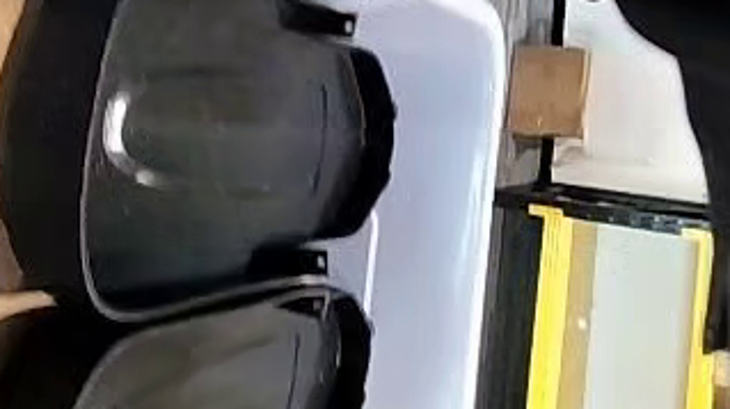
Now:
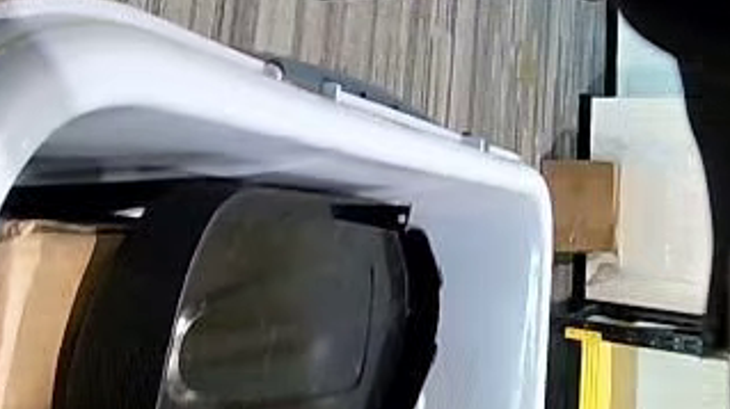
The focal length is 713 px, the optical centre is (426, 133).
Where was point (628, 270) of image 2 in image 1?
[593, 154]
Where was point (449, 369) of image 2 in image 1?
[402, 196]
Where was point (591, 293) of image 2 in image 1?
[557, 175]
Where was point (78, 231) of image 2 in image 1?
out of view
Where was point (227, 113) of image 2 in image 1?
out of view
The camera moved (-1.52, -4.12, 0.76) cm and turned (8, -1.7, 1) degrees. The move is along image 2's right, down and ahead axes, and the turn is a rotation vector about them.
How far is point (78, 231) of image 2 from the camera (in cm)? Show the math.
Same point in image 1: out of view, so can't triangulate
Depth by eye ≈ 21.1 cm
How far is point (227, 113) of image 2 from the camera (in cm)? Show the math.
Same point in image 1: out of view, so can't triangulate
Depth by eye ≈ 17.4 cm
